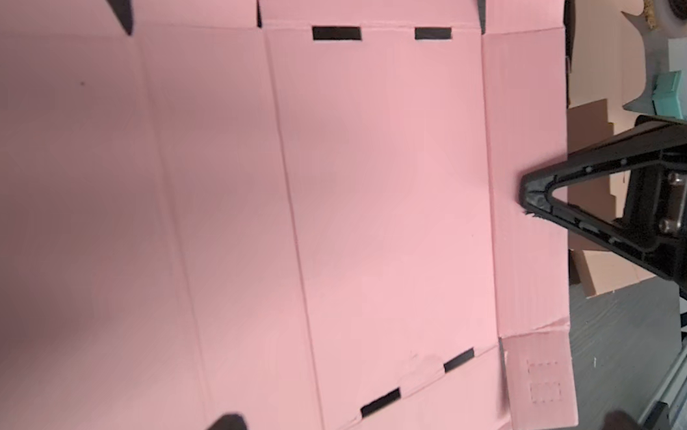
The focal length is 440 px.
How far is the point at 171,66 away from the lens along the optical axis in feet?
0.473

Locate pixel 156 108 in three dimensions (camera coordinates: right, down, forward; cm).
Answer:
(-5.5, -3.1, 14.3)

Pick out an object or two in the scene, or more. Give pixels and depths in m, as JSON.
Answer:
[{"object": "pink box blank", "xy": [373, 170], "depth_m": 0.181}]

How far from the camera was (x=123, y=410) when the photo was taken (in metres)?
0.142

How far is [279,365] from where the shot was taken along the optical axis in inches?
6.71

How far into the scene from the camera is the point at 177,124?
0.146 meters

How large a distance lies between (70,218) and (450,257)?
143mm

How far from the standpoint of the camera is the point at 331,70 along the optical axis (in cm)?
16.9

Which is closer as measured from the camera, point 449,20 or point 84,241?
point 84,241

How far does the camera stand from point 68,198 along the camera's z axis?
0.132 meters

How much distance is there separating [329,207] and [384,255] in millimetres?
33

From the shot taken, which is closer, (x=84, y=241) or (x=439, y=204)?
(x=84, y=241)

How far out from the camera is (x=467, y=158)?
0.644 feet

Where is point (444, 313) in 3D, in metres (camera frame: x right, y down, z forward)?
(0.050, 0.043, 0.205)

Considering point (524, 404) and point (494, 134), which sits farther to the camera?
point (524, 404)

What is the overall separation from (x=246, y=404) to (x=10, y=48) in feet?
0.390

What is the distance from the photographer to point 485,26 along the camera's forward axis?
184mm

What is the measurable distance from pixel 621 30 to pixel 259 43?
1.460 ft
